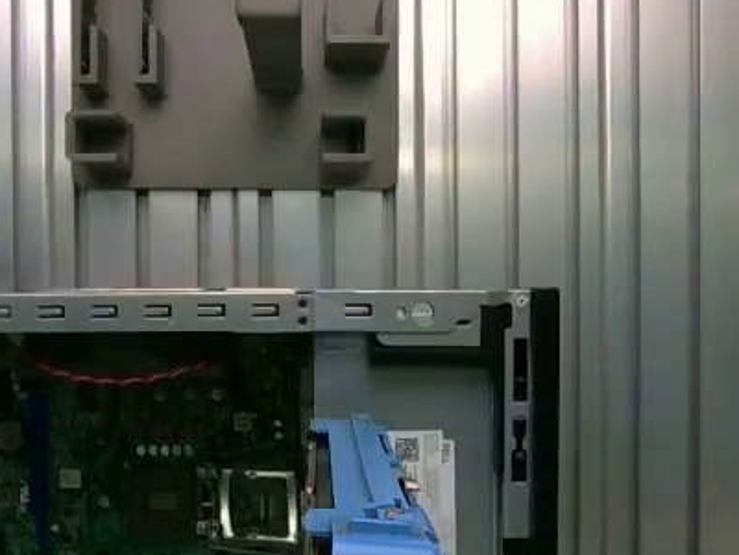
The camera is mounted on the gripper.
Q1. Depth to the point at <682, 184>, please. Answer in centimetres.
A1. 49.2 cm.

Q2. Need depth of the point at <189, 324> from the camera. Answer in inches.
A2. 11.5 in.

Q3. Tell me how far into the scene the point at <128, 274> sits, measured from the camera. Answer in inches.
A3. 18.0 in.

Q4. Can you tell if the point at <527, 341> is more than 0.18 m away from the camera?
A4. Yes.

